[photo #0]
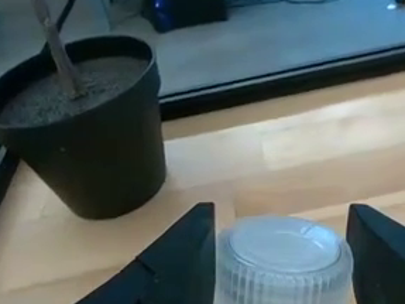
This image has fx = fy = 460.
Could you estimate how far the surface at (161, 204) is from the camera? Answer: 0.35 meters
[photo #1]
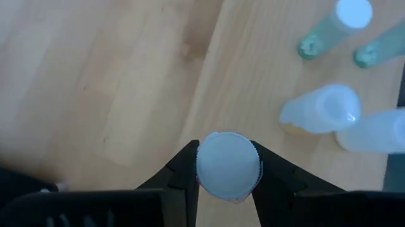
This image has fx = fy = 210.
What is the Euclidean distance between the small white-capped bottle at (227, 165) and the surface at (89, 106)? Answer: 0.21 meters
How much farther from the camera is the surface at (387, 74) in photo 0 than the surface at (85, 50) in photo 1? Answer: 0.18 meters
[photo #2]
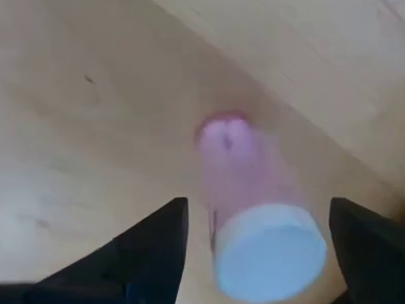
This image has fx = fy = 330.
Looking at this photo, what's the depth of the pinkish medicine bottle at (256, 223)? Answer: 0.08 meters
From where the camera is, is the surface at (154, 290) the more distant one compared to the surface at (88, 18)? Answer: no
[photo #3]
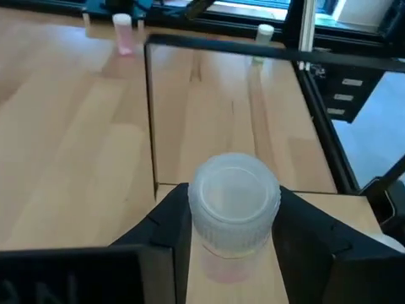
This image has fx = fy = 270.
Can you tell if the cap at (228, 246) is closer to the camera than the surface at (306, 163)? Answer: yes
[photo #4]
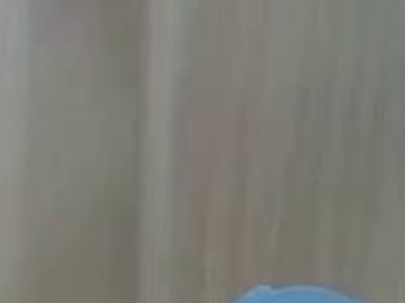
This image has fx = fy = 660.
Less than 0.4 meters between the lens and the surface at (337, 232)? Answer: yes
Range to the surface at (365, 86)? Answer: 0.17 meters
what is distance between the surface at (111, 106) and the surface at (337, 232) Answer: 0.09 meters
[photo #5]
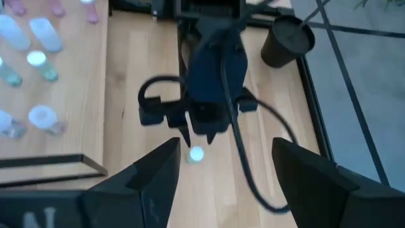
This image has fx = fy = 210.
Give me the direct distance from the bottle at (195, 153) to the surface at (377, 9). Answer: 3.25 meters
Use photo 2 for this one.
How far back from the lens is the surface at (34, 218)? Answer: 0.14 meters
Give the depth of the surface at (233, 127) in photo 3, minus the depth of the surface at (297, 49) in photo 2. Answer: 0.27 meters
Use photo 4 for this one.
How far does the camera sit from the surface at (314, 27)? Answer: 0.17 meters
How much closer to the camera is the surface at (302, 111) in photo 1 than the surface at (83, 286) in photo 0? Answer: 0.15 meters
